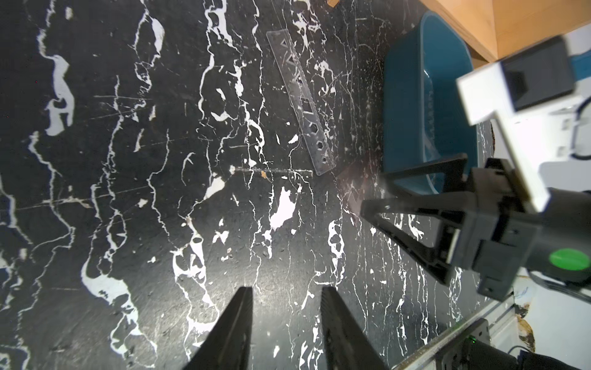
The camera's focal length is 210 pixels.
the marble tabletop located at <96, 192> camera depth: 14.6 centimetres
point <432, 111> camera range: 38.1 centimetres
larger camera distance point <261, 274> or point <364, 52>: Point <364, 52>
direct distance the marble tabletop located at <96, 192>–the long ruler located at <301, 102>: 20.1 centimetres
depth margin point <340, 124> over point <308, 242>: 3.8 centimetres
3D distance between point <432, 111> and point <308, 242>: 34.1 centimetres
